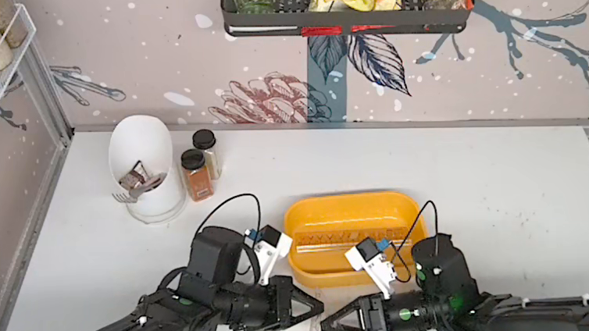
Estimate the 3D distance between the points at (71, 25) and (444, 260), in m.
0.825
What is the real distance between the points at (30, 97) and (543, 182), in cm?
105.5
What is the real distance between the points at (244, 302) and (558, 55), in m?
0.845
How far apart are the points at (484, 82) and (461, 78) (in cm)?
5.2
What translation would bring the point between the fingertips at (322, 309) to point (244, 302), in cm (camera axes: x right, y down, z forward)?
-10.5, -3.0, -8.6
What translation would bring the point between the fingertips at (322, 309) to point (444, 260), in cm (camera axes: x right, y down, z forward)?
15.2, -9.0, -11.4
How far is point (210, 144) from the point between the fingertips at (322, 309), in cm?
40.5
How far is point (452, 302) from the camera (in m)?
0.736
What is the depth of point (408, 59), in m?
1.187
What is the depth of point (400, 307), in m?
0.787
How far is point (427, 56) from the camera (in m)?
1.177
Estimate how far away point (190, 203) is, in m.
1.099
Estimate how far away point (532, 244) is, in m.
1.050
